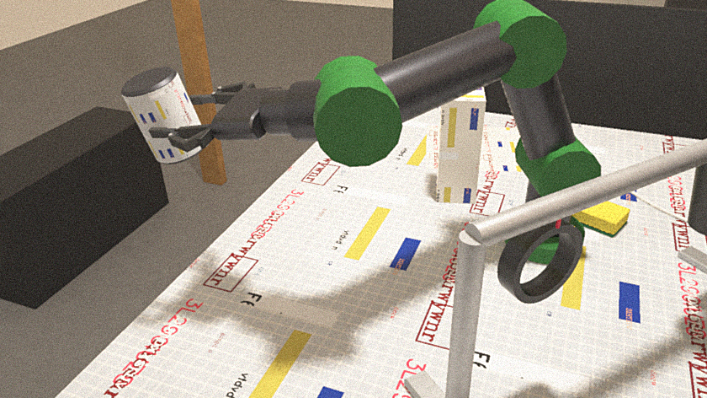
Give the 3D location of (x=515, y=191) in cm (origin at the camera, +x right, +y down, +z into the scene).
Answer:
(30.3, -1.3, 108.6)

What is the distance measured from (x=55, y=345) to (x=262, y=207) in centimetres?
129.3

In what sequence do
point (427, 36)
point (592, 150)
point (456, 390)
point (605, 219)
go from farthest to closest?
point (427, 36) > point (592, 150) > point (605, 219) > point (456, 390)

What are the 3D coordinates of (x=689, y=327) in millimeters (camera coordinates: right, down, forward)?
(451, 172, 777)

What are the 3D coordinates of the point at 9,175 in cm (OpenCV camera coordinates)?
(-118.4, -8.0, 202.5)

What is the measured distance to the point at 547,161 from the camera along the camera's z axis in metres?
0.816

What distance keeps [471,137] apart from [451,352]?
1.605ft

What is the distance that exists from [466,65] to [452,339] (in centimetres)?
31.8

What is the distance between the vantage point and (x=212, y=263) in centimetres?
92.2

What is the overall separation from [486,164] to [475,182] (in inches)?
6.56

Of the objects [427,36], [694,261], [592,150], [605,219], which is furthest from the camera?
[427,36]

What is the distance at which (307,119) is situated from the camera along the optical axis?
648 millimetres

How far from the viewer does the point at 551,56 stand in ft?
2.394

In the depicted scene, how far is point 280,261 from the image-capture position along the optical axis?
0.921m

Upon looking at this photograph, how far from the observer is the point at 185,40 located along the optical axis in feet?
8.126

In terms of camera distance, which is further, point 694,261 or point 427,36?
point 427,36

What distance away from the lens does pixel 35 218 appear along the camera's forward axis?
6.631 ft

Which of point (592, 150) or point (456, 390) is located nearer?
point (456, 390)

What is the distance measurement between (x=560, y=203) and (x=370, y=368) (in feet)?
1.079

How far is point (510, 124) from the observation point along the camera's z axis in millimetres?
1343

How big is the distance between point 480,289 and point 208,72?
88.42 inches

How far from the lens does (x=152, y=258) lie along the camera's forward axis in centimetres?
233.8
